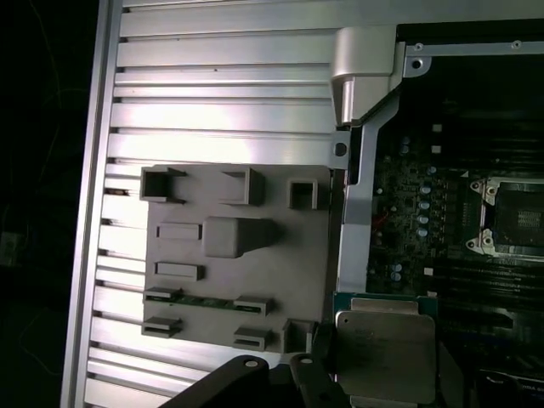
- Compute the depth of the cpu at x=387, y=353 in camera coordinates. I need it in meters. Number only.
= 0.119
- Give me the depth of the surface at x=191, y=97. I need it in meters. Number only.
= 0.364
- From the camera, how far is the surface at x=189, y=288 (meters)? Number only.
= 0.352
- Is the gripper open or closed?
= The gripper's fingers look nearly closed, with their tips close together at the bottom of the view.
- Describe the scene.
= A grey plastic fixture with raised blocks and slots sits on a ribbed aluminium surface. To its right is a dark computer motherboard with a metal-framed socket, and a square chip with a metal top is near the bottom. Black gripper parts reach in from the bottom edge, and the left side is dark.
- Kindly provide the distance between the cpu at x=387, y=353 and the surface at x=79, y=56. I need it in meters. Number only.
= 1.719
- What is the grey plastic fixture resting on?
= It is resting on a ribbed silver metal surface.
